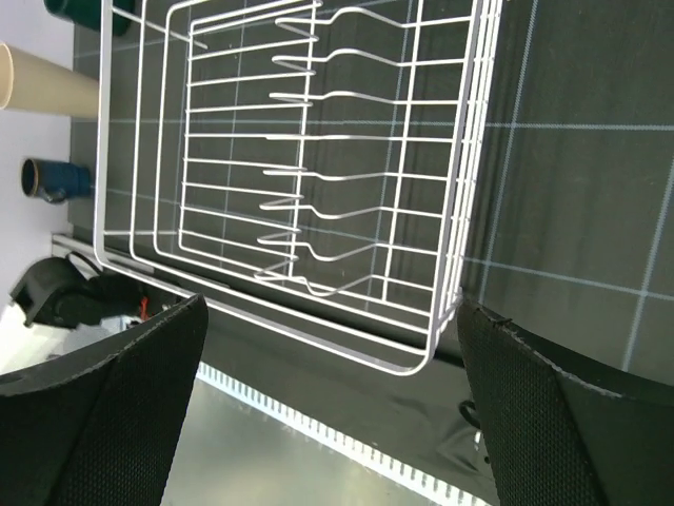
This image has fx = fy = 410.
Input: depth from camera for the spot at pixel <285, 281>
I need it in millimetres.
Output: 451
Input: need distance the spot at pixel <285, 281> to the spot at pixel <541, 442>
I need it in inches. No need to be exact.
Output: 15
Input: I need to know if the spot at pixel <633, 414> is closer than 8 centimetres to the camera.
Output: yes
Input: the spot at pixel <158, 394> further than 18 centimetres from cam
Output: no
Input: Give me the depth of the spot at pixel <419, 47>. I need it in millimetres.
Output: 352
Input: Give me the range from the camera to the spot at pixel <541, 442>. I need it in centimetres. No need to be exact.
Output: 9
